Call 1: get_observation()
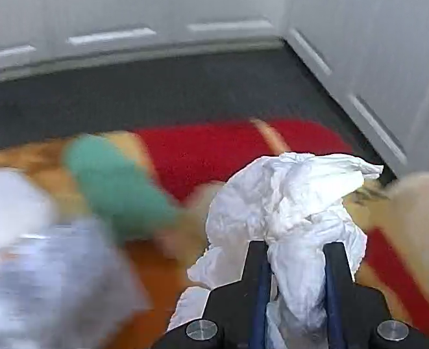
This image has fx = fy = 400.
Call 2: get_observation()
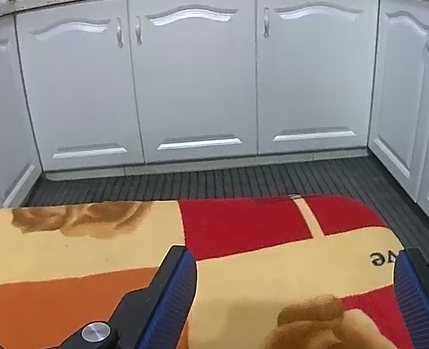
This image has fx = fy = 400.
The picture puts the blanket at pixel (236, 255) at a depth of 38 centimeters.
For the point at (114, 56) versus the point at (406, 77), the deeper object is the point at (114, 56).
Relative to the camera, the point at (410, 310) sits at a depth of 9 centimeters.
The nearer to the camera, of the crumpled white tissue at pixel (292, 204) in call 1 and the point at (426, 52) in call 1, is the crumpled white tissue at pixel (292, 204) in call 1.
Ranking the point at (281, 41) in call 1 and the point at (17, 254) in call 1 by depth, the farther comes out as the point at (281, 41) in call 1.
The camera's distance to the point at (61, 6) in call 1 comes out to 126 centimeters.
